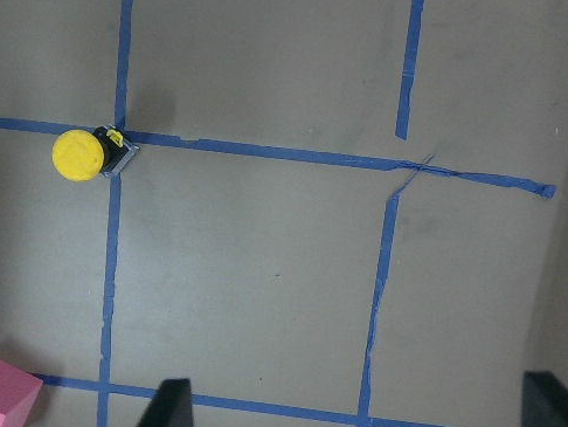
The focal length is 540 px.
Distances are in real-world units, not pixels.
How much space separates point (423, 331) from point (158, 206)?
25.9 cm

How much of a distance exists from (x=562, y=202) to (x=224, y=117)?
0.296m

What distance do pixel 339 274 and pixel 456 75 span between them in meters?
0.196

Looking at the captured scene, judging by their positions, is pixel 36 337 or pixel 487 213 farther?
pixel 36 337

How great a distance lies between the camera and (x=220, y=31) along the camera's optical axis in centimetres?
45.5

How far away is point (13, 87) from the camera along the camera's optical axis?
482mm

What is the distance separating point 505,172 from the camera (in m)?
0.449

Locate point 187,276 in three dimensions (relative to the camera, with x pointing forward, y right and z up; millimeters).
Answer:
(494, -86, -56)

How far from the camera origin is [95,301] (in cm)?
50.7

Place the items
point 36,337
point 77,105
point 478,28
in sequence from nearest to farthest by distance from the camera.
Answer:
point 478,28 < point 77,105 < point 36,337

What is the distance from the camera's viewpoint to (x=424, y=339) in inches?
18.90

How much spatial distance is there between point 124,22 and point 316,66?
0.167m

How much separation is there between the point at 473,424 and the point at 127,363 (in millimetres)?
320

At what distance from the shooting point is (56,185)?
1.617 feet

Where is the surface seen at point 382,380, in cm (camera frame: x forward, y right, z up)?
(49.0, 8.9, -15.0)

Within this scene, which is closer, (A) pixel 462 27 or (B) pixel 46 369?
(A) pixel 462 27

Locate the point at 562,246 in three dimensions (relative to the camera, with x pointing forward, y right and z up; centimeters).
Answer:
(45.3, 23.8, -2.8)

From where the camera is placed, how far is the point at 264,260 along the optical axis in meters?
0.484

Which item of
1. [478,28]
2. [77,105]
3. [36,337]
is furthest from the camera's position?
[36,337]

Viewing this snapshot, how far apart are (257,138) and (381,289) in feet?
0.559

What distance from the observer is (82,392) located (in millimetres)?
523

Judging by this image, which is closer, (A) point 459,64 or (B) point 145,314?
(A) point 459,64

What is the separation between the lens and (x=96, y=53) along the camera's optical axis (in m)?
0.469
